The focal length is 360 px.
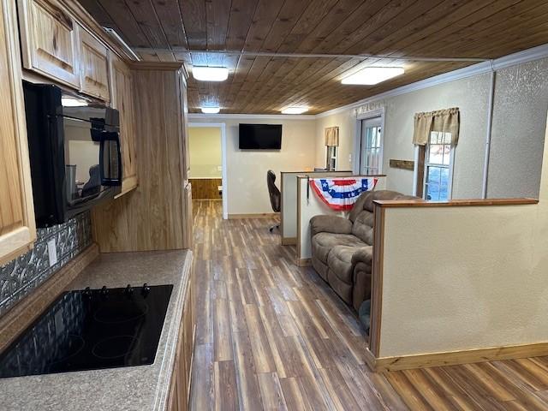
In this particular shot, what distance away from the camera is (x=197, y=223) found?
24.7 ft

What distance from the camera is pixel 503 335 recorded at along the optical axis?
8.78 feet

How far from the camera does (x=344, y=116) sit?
6676 mm

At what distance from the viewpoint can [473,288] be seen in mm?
2576

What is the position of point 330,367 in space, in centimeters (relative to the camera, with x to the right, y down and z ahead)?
(40, 117, 261)

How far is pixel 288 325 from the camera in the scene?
10.6ft

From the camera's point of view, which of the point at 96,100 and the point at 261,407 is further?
the point at 261,407

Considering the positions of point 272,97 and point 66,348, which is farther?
point 272,97

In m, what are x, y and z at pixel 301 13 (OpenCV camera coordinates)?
(0.16, -1.08, 2.04)

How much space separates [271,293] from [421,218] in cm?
202

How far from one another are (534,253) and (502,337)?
67 cm

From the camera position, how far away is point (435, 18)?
6.97 ft

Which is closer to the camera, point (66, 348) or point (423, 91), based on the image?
point (66, 348)

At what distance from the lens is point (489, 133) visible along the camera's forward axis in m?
3.34

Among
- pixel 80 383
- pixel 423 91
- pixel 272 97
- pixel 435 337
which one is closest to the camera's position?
pixel 80 383

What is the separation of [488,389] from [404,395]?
22.3 inches

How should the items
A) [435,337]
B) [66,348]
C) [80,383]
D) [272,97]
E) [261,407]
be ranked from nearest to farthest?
[80,383] → [66,348] → [261,407] → [435,337] → [272,97]

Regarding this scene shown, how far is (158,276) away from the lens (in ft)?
6.66

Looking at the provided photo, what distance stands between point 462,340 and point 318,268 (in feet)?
6.34

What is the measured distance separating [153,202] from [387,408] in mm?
1938

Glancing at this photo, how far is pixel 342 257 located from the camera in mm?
3668

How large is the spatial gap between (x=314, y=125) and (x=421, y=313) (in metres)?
6.43

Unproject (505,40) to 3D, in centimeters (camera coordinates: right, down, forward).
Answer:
(166, -118, 261)
